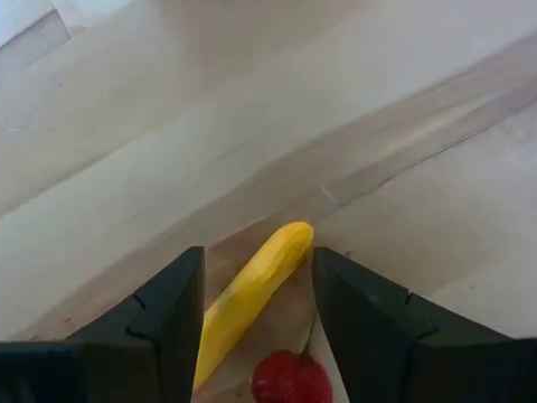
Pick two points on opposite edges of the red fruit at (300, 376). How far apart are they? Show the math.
Physical size ≈ 2.2 cm
Edges: (253, 376), (327, 376)
Apparent size = 327 - 253 = 74 px
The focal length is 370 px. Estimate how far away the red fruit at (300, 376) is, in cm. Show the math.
Depth = focal length · physical size / apparent size = 370 · 2.2 / 74 = 11.0 cm
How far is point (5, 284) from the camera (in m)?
0.132
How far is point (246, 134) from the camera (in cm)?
12.0
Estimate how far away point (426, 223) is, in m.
0.113
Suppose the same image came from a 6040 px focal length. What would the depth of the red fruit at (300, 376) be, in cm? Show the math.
Depth = focal length · physical size / apparent size = 6040 · 2.2 / 74 = 179.6 cm
